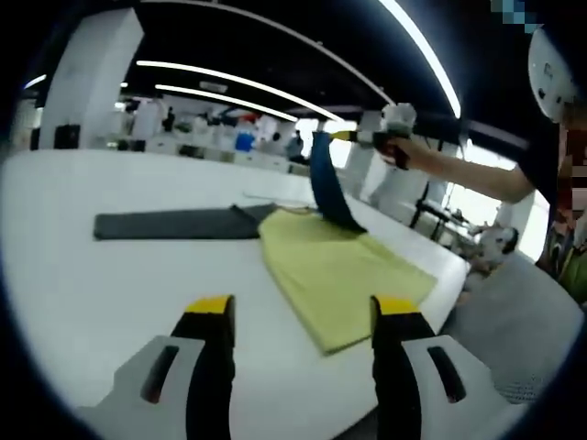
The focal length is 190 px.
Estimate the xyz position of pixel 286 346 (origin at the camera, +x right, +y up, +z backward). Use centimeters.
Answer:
(-1.4, -12.7, -15.7)

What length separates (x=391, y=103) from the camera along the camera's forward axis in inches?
132.31

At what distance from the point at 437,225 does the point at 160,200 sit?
224.6 centimetres

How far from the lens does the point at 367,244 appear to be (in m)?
0.468

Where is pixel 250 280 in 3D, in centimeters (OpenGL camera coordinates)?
(-6.5, -8.5, -23.9)

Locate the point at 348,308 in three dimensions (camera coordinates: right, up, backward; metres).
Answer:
(0.063, -0.125, -0.234)

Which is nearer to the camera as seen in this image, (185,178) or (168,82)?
(185,178)

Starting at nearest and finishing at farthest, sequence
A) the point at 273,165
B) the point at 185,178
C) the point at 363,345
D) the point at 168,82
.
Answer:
the point at 363,345 < the point at 185,178 < the point at 273,165 < the point at 168,82

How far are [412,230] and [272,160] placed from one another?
7.177 feet

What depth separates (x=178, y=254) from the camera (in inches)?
9.07

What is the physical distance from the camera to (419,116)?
142.21 inches

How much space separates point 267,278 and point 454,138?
17.952 ft

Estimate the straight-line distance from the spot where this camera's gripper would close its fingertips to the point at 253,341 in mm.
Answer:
85

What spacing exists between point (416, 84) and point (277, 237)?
384.9 cm

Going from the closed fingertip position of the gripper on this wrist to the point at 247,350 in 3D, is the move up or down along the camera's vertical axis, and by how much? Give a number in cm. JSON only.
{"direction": "down", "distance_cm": 7.2}

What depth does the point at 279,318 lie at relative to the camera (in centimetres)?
19.0

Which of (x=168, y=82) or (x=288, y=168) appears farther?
(x=168, y=82)

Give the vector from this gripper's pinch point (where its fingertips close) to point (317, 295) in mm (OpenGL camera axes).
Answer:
(25, -58, -121)

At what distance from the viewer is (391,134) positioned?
1.143 ft

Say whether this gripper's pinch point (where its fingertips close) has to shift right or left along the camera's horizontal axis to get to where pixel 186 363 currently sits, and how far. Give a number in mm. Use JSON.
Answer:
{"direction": "left", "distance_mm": 37}

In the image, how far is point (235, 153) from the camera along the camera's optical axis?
7.635 ft

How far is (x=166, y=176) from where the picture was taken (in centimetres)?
52.7

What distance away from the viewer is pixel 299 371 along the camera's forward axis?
0.432 feet

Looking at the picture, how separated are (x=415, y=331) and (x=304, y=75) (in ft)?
15.738

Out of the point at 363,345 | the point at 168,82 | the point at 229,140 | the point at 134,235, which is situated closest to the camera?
the point at 363,345

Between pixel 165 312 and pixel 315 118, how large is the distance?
634.9 cm

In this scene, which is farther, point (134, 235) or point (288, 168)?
point (288, 168)
